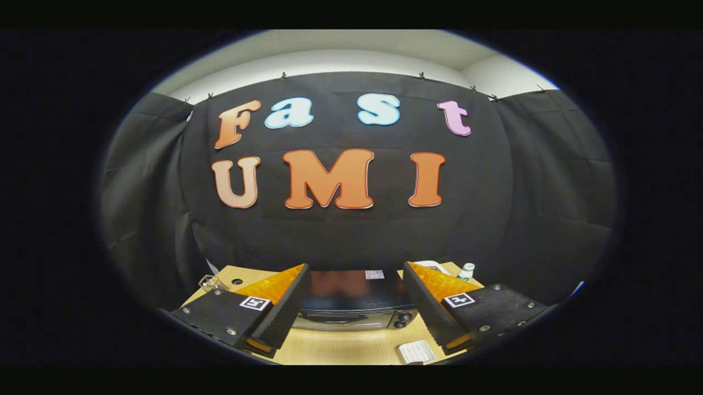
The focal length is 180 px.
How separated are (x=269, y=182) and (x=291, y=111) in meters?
0.378

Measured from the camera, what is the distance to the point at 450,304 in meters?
0.068

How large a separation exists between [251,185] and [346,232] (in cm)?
49.2

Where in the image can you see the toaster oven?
(351, 310)

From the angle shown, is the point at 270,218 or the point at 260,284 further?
the point at 270,218

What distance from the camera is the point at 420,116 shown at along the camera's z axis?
0.677 meters

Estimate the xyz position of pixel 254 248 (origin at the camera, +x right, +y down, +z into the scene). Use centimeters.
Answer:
(-50.9, 25.1, 76.7)

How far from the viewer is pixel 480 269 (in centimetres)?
82.2

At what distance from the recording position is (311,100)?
64.5cm

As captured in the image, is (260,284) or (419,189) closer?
(260,284)

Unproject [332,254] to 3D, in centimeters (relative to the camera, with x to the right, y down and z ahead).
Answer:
(-10.7, 25.5, 77.4)

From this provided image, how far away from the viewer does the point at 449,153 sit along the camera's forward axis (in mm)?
711

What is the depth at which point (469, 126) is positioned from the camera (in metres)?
0.692

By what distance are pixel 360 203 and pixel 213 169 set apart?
2.524 feet

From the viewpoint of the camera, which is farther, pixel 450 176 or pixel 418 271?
pixel 450 176

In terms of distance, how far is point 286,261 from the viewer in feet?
2.549

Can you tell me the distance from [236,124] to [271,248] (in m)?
0.717

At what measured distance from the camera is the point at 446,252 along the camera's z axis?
79.7 centimetres
